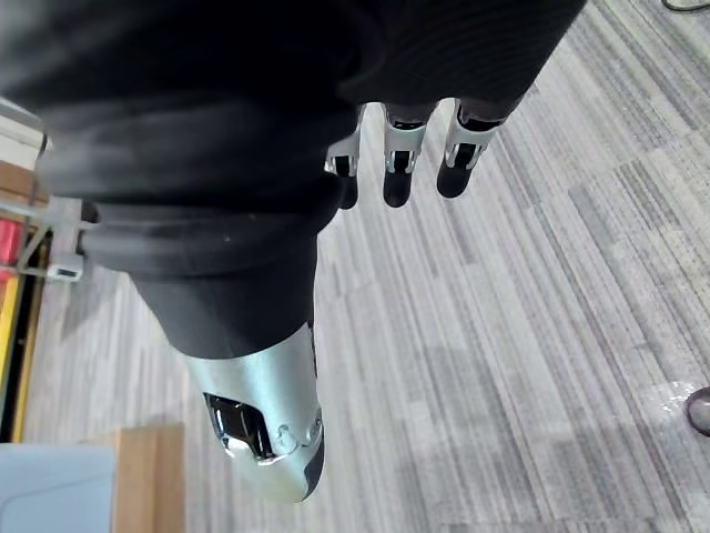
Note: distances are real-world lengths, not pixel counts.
the spot at 679,214 / the spot at 676,252 distance: 58 mm
d(the spot at 241,482, the spot at 539,510): 759 mm
real distance the spot at 547,399 to the spot at 247,180: 622 mm
the spot at 547,399 range from camera: 535 mm
the spot at 168,396 observed depth: 1284 mm
the spot at 676,252 farther than the spot at 247,180 by: 433 mm
